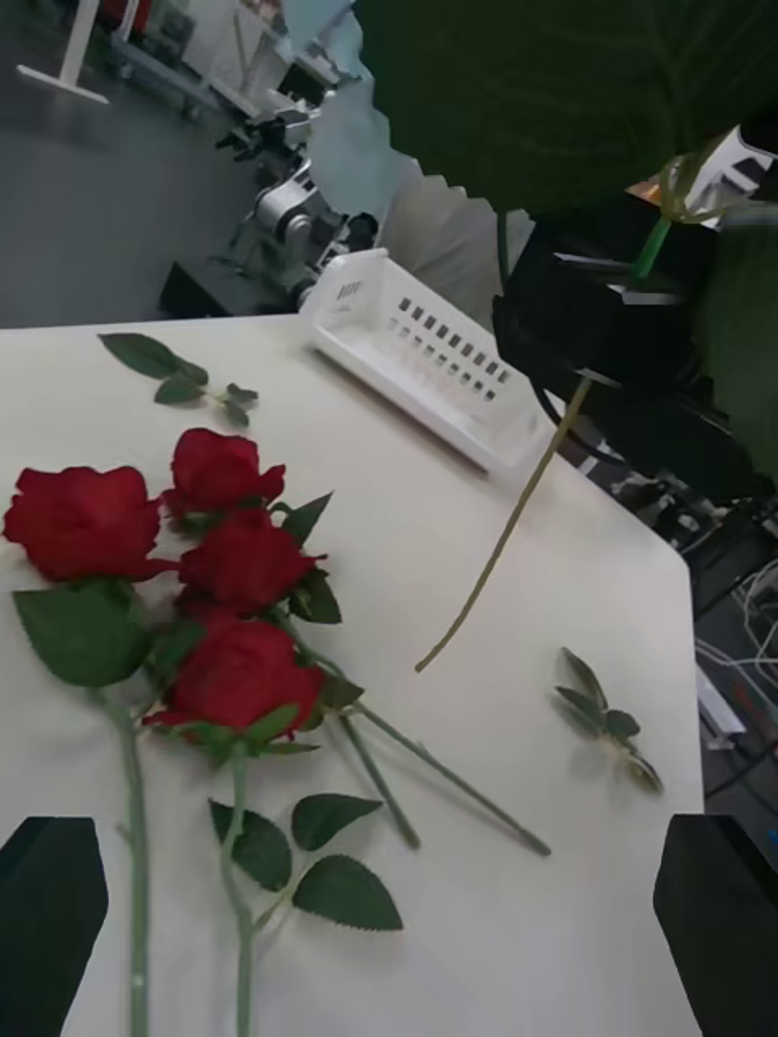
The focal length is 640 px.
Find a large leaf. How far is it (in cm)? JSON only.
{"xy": [344, 891], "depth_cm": 28.7}
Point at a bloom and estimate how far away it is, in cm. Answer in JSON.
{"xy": [72, 524], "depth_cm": 33.3}
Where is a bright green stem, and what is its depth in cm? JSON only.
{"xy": [535, 844], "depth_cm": 42.2}
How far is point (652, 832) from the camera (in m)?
0.51
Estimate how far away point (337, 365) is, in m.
0.86
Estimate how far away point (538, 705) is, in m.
0.55
